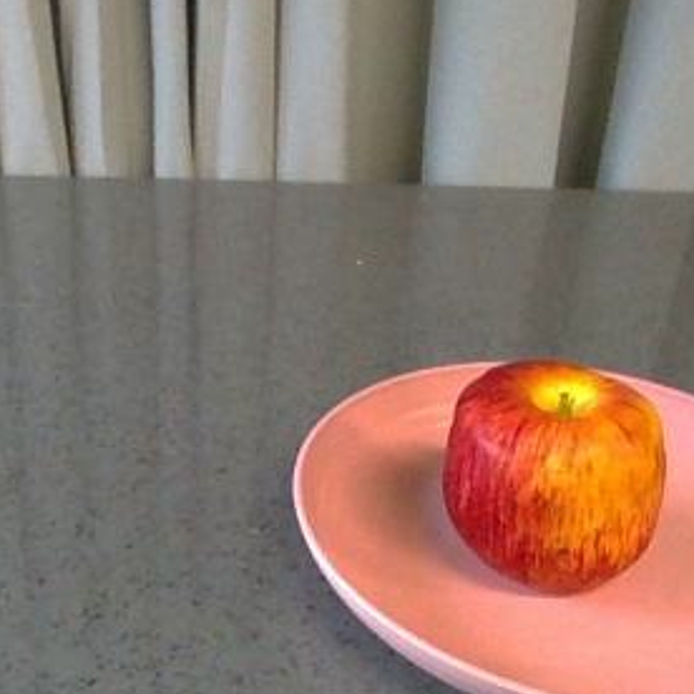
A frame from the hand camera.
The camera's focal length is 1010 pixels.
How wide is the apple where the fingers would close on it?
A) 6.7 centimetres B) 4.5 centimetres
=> A
